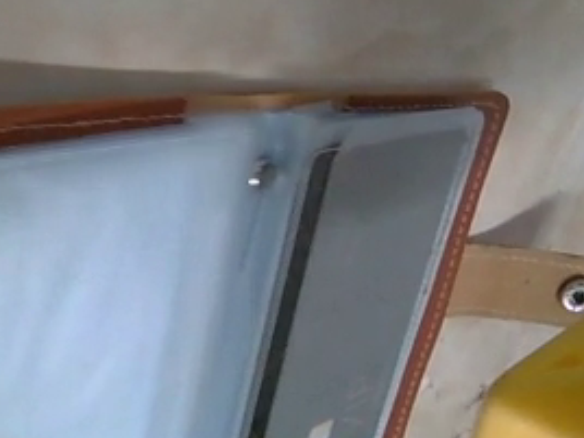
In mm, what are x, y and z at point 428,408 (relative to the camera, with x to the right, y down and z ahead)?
(39, 56, 262)

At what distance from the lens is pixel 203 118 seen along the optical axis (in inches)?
5.76

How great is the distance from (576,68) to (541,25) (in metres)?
0.028

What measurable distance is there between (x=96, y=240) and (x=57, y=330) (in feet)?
0.050

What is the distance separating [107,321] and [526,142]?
141 mm

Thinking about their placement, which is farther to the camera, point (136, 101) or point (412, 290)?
point (412, 290)

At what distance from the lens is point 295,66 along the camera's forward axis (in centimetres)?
16.3

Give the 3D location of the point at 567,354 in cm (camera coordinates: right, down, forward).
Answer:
(4.2, 2.1, 14.1)

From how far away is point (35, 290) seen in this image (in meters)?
0.123

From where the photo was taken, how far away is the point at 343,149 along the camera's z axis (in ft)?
0.547

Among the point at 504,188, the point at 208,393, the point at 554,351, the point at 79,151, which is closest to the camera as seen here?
the point at 79,151

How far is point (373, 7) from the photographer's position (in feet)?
0.567

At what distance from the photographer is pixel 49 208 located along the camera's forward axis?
4.73 inches

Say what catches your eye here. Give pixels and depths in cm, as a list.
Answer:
- card [358, 295]: 19.0 cm

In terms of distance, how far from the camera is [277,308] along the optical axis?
169 mm

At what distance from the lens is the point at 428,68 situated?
194mm

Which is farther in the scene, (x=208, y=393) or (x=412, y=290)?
(x=412, y=290)

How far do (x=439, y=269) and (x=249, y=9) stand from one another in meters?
0.095
